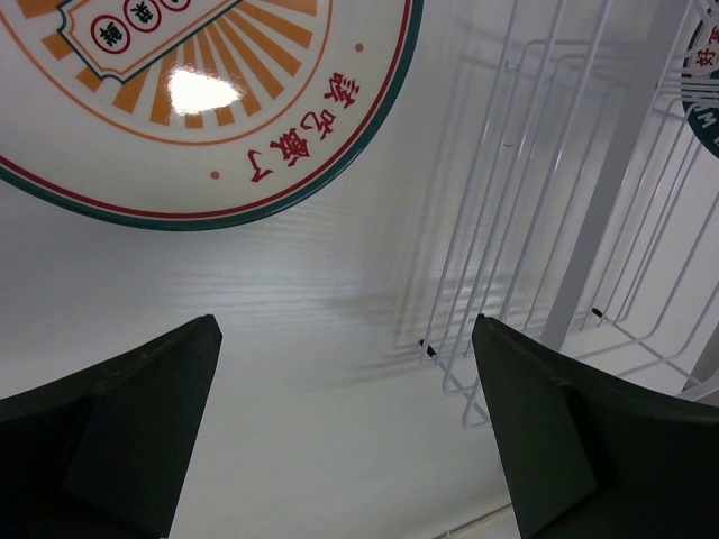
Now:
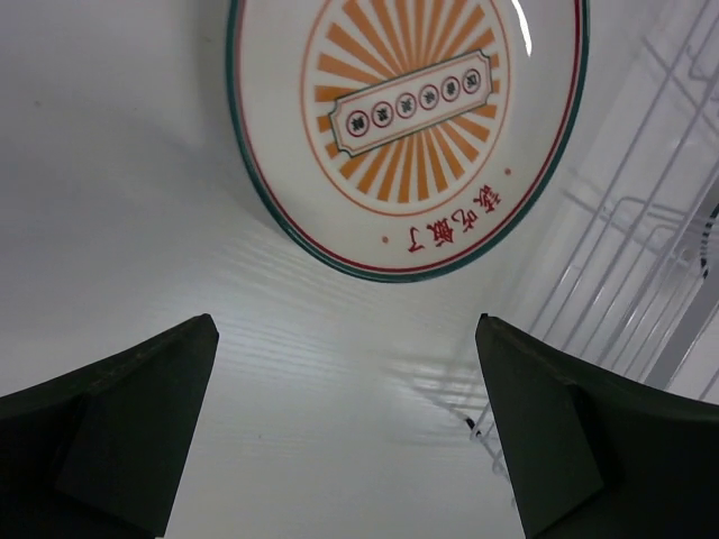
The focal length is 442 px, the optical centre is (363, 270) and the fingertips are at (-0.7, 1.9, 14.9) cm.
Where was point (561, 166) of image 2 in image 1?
[437, 22]
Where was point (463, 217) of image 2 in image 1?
[316, 121]
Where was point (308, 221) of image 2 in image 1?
[96, 185]
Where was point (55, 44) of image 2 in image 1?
out of view
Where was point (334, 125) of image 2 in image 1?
[75, 44]
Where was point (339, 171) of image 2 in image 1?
[114, 104]
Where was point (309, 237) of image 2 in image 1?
[106, 204]
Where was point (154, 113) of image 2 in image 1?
out of view
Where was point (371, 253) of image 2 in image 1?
[200, 197]
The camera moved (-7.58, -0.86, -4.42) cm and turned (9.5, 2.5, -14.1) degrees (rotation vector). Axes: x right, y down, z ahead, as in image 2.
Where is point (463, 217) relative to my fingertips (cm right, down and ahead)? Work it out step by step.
Same point in image 1: (316, 121)
Lens distortion: small
Corrected for the turn = (316, 121) rotated by (-9.5, -2.5, 14.1) degrees = (327, 189)
Disparity in x = 327 - 463 = -136 px
Pixels from centre = 327 - 363 = -36 px
Depth = (focal length * move right - pixels from centre * move ahead) / disparity = (442 * (-7.58) - (-36) * (-4.42)) / (-136) = (-3350.36 - 159.12) / (-136) = -3509.48 / (-136) = 25.8 cm
Right of the camera = (x - centre x) * depth / focal length = (463 - 363) * 25.8 / 442 = 5.8 cm
Down from the camera = (y - centre y) * depth / focal length = (217 - 270) * 25.8 / 442 = -3.1 cm
Offset = (right, down, depth) - fingertips = (5.8, -3.1, 25.8) - (-0.7, 1.9, 14.9) = (6.5, -5.0, 10.9) cm
Between the fingers? no
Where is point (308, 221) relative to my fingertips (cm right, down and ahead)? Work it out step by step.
Same point in image 1: (96, 185)
Lens distortion: small
Corrected for the turn = (96, 185) rotated by (-9.5, -2.5, 14.1) degrees = (98, 193)
Disparity in x = 98 - 308 = -210 px
Pixels from centre = 98 - 363 = -265 px
Depth = (focal length * move right - pixels from centre * move ahead) / disparity = (442 * (-7.58) - (-265) * (-4.42)) / (-210) = (-3350.36 - 1171.3) / (-210) = -4521.66 / (-210) = 21.5 cm
Right of the camera = (x - centre x) * depth / focal length = (308 - 363) * 21.5 / 442 = -2.7 cm
Down from the camera = (y - centre y) * depth / focal length = (221 - 270) * 21.5 / 442 = -2.4 cm
Offset = (right, down, depth) - fingertips = (-2.7, -2.4, 21.5) - (-0.7, 1.9, 14.9) = (-2.0, -4.3, 6.6) cm
Between the fingers? no
